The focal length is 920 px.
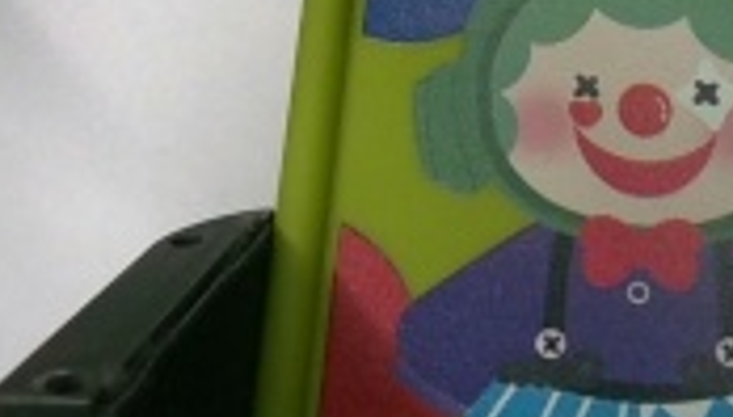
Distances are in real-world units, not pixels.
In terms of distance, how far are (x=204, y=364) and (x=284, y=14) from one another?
10.0 centimetres

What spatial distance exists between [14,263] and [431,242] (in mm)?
99

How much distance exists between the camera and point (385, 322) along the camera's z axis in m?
0.085

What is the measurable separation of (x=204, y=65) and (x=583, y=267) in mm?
100

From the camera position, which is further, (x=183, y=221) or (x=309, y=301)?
(x=183, y=221)

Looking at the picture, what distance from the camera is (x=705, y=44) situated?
8.4cm

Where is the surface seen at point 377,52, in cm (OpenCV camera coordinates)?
(0.1, -1.5, 9.1)

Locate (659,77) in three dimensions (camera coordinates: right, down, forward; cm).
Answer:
(2.8, -1.3, 8.4)

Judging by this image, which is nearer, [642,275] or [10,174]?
[642,275]

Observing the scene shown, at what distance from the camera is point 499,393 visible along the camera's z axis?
8.1cm

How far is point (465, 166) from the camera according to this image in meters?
0.086

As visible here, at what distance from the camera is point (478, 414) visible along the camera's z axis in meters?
0.081

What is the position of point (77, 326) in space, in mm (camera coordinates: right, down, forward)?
(-21, 9, 74)

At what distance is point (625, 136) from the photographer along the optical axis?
8.4cm

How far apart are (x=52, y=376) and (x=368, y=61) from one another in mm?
41

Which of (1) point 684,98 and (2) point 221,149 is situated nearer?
(1) point 684,98

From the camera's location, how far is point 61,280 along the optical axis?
0.160 meters

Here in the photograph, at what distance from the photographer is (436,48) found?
9.0 cm

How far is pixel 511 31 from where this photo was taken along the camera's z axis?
0.088m

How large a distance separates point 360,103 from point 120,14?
9.5 cm
